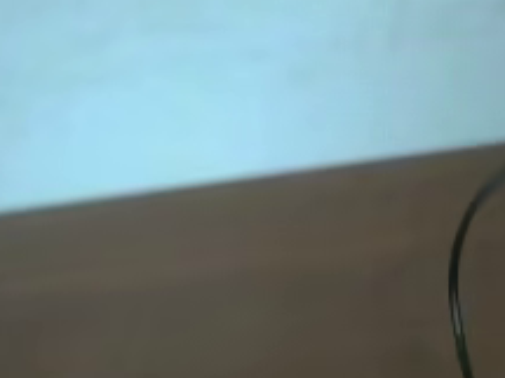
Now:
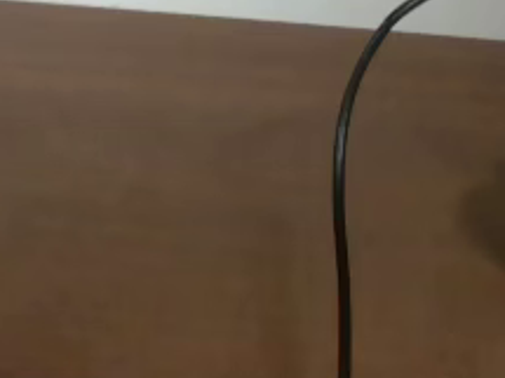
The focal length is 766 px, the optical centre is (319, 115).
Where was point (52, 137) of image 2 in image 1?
[230, 315]
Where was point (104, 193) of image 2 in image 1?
[281, 359]
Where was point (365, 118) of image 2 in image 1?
[477, 242]
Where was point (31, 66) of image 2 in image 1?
[198, 251]
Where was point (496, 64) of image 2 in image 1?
out of view
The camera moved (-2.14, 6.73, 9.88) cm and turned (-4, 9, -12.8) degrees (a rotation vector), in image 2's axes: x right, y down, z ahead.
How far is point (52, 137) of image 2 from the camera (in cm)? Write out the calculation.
In image 1: (230, 315)
Lens distortion: small
With the camera's turn undone = (230, 315) rotated by (4, -9, 12.8) degrees = (70, 227)
Shift in y = 227 − 137 = 90 px
Pixels from centre = 227 − 115 = 112 px
Depth = (focal length × move down − pixels from centre × move ahead) ÷ shift = (766 × 6.73 − 112 × 9.88) ÷ 90 = (5155.18 − 1106.56) ÷ 90 = 4048.62 ÷ 90 = 45.0 cm
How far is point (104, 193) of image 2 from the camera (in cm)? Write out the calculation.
In image 1: (281, 359)
Lens distortion: small
With the camera's turn undone = (281, 359) rotated by (4, -9, 12.8) degrees = (113, 279)
Shift in y = 279 − 193 = 86 px
Pixels from centre = 279 − 115 = 164 px
Depth = (focal length × move down − pixels from centre × move ahead) ÷ shift = (766 × 6.73 − 164 × 9.88) ÷ 86 = (5155.18 − 1620.32) ÷ 86 = 3534.86 ÷ 86 = 41.1 cm
